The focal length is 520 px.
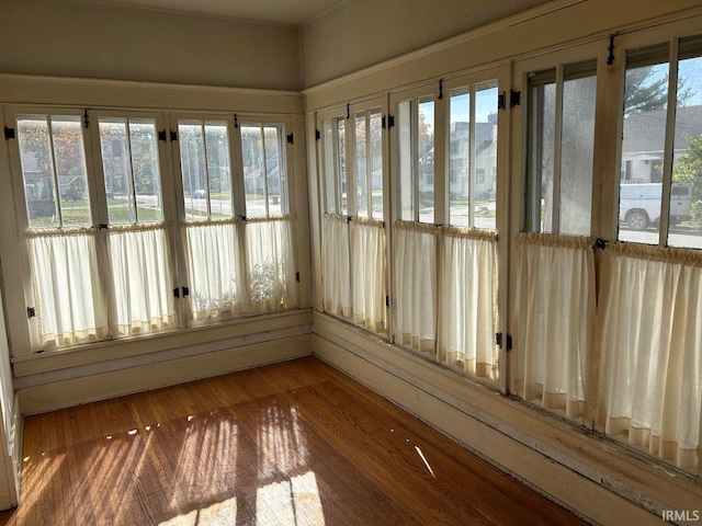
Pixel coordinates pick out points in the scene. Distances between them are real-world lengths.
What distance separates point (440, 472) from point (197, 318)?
7.80 feet

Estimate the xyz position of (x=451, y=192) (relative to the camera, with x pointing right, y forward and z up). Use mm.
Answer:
(588, 3029, 415)

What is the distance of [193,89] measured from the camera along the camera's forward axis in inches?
159

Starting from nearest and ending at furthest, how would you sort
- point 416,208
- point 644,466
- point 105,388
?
point 644,466
point 416,208
point 105,388

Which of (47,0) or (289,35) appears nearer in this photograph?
(47,0)

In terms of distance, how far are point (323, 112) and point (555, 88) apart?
7.35 ft

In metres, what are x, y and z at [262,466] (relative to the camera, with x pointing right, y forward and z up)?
(-0.51, 3.01, -1.19)

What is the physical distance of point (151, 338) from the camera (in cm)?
409

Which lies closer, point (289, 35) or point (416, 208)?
point (416, 208)

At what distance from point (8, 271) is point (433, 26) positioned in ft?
10.6

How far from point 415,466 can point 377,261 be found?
143cm

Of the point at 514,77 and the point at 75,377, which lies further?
the point at 75,377

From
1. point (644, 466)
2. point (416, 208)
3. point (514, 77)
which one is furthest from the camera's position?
point (416, 208)

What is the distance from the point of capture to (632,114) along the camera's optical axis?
2.11 m

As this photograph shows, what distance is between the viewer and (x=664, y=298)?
2.01 m

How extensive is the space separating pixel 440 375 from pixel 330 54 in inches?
103

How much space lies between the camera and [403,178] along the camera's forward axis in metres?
3.42

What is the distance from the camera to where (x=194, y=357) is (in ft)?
14.2

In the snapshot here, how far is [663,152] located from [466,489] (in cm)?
186

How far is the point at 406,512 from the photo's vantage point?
2551 mm

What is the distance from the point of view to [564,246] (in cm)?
239

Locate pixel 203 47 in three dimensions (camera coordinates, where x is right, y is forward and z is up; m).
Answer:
(-1.17, 4.10, 1.71)

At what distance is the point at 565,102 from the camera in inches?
92.7
